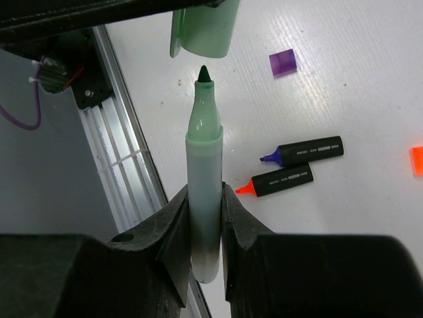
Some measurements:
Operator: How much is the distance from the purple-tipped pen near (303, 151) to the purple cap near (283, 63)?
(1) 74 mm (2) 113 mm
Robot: 2
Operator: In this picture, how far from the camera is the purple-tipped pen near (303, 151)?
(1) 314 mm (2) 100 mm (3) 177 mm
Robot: 1
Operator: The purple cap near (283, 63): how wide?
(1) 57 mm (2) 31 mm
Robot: 2
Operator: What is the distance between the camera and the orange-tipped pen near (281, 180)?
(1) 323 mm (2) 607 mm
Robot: 1
